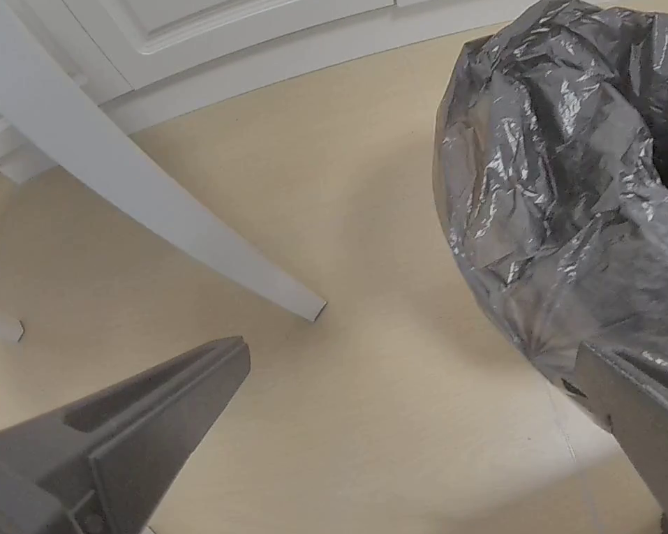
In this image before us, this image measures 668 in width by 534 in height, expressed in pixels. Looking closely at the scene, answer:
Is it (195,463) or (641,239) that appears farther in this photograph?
(195,463)

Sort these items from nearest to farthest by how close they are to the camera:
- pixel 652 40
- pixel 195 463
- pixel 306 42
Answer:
pixel 652 40 < pixel 195 463 < pixel 306 42

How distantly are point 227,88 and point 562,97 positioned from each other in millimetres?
513

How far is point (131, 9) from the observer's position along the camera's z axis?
35.0cm

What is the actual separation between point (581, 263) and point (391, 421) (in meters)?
0.280

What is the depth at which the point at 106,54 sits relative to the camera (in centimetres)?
40.1

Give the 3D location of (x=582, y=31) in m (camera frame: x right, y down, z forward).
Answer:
(0.134, -0.123, 0.138)

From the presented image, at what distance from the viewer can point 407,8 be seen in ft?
1.333

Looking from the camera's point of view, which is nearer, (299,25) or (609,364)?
(609,364)

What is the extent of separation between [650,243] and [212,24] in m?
0.503

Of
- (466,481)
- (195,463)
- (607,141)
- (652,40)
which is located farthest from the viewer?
(195,463)

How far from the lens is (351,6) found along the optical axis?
0.391 metres

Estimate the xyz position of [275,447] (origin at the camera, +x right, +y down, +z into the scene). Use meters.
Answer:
(-0.061, 0.180, 0.361)

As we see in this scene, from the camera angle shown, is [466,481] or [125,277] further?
[125,277]

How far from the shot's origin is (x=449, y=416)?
0.325m

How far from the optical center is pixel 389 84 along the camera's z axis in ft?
1.506

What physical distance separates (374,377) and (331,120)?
1.065 feet

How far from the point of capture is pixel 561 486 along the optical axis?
0.275 meters

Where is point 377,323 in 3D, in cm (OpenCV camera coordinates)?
(4.2, 5.7, 37.0)

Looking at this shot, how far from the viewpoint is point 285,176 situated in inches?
17.90

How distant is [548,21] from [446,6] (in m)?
0.360

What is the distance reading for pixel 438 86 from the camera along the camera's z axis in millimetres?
438

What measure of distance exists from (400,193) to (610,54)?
0.277 m
